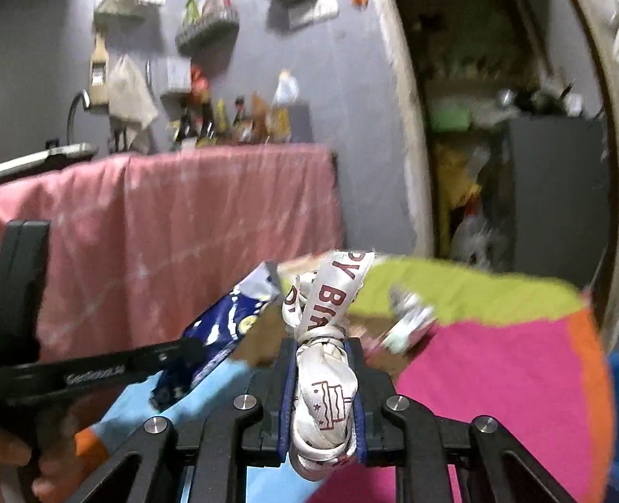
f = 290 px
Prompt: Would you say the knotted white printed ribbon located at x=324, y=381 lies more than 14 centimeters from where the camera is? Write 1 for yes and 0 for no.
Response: 0

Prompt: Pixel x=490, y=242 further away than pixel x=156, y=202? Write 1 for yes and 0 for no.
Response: 1

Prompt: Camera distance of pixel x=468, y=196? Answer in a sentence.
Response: Relative to the camera, pixel x=468, y=196 sits at a depth of 151.8 centimeters.

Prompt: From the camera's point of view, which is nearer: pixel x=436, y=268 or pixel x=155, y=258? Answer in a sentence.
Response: In the comparison between pixel x=436, y=268 and pixel x=155, y=258, the closer to the camera is pixel x=155, y=258.

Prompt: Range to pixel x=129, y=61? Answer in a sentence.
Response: The camera is separated from pixel x=129, y=61 by 68.9 centimeters.

